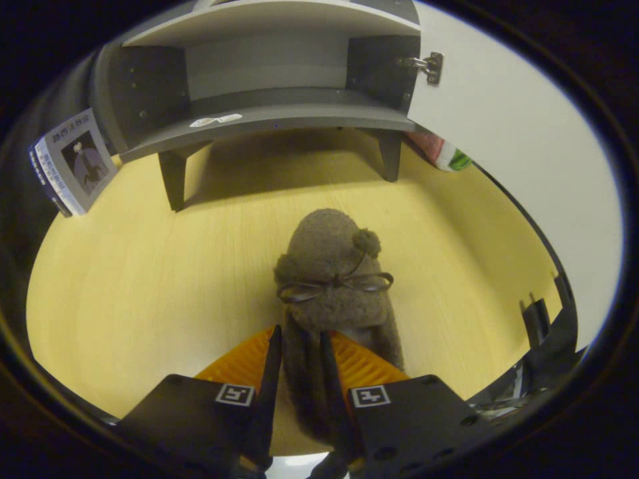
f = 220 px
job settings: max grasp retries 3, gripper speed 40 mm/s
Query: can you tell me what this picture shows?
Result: a gripper with orange fingers is at a fuzzy brown item with a bow and pom-poms, in front of a dark grey shelf unit with an open white door.
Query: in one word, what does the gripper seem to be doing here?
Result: grasping
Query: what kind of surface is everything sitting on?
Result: it's all on a pale yellow surface with a light wood look.
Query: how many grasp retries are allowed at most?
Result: up to 3 grasp retries are allowed.
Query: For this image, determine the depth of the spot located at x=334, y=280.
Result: The spot located at x=334, y=280 sits about 5.5 inches away.
